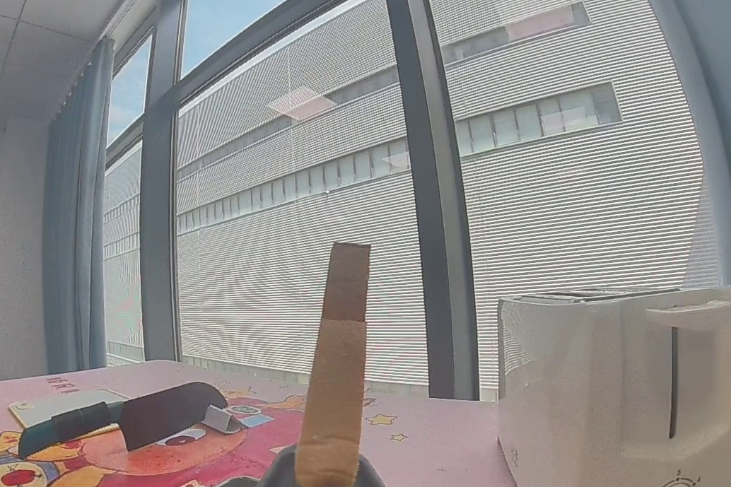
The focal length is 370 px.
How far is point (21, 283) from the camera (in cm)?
285.8
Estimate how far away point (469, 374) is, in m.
0.84
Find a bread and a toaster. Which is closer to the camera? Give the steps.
Bread: pixel (336, 367), depth: about 8.8 cm
Toaster: pixel (623, 417), depth: about 15.4 cm
Depths: 8.8 < 15.4
Closer to the camera: bread
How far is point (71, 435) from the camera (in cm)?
31.4
